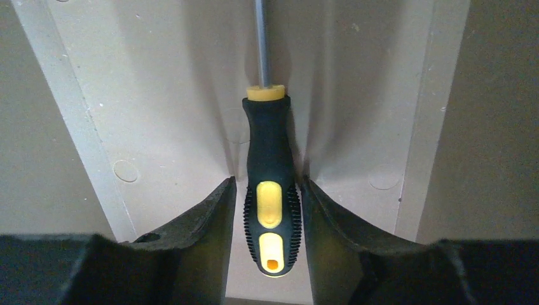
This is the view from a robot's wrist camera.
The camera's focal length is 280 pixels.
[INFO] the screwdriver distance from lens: 5 inches
